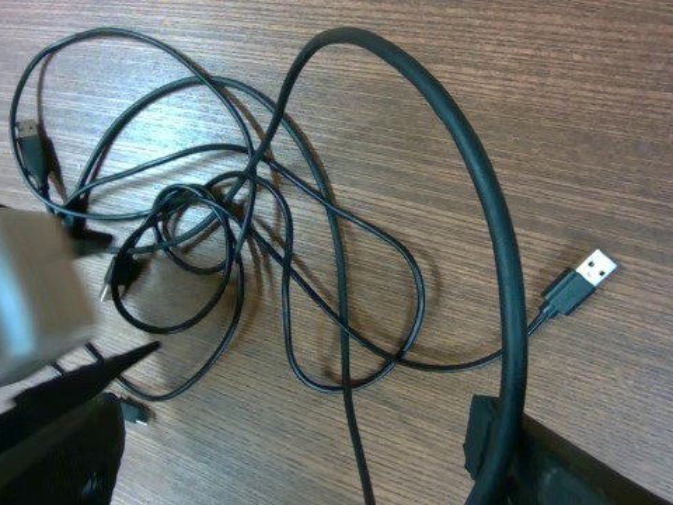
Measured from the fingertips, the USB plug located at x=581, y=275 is 15.3 centimetres away.
